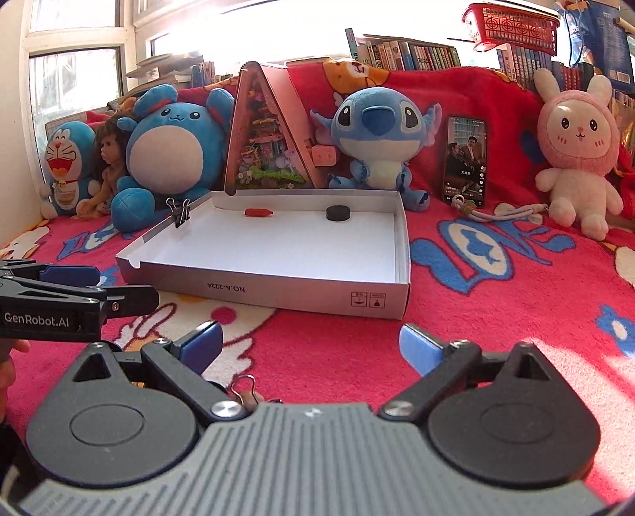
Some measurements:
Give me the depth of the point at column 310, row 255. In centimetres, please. Approx. 32.2 cm
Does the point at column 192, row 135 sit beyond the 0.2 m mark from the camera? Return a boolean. True
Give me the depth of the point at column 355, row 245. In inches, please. Approx. 13.2 in
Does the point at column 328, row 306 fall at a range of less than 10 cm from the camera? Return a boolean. False
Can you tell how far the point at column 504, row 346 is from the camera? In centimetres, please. Approx. 18.3 cm
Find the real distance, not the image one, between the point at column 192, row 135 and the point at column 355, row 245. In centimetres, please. Approx. 33.8 cm
